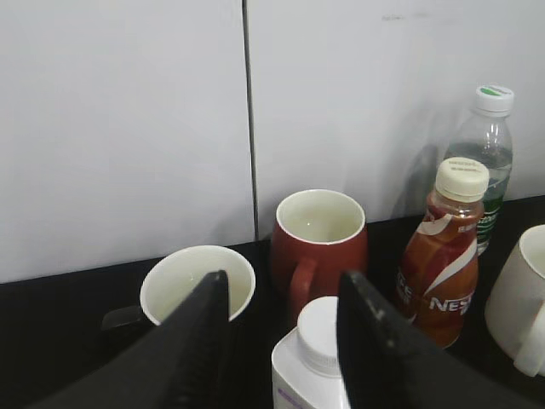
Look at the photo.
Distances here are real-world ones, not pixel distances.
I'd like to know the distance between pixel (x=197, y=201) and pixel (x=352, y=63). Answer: 196 mm.
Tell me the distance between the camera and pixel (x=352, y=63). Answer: 378 mm.
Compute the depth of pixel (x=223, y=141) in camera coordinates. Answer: 390 mm.
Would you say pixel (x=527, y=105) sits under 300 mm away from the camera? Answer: No.
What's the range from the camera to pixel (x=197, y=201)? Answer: 415 mm.
